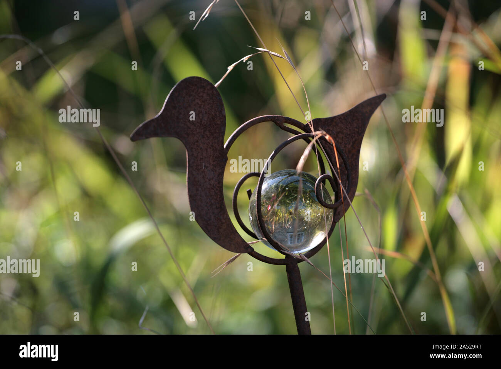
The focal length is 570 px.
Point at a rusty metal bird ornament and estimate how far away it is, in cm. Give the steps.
Position in the image: (210, 163)
Edges: (154, 117), (345, 211)
Span in pixels = √((345 − 154)² + (211 − 117)²) = 213 px
Real span ≈ 24.3 cm
Distance from the camera = focal length × real span ÷ span in pixels = 570 × 24.3 ÷ 213 = 65.0 cm
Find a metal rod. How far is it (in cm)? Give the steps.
Position in the image: (297, 296)
Edges: (288, 255), (305, 333)
Span in pixels = √((305 − 288)² + (333 − 255)²) = 80 px
Real span ≈ 9.8 cm
Distance from the camera = focal length × real span ÷ span in pixels = 570 × 9.8 ÷ 80 = 69.8 cm
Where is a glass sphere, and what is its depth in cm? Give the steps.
Position in the image: (286, 213)
Edges: (264, 177), (317, 243)
Span in pixels = √((317 − 264)² + (243 − 177)²) = 85 px
Real span ≈ 9.9 cm
Distance from the camera = focal length × real span ÷ span in pixels = 570 × 9.9 ÷ 85 = 66.4 cm
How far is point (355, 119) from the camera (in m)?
0.736
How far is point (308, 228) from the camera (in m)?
0.668
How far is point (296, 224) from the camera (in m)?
0.640
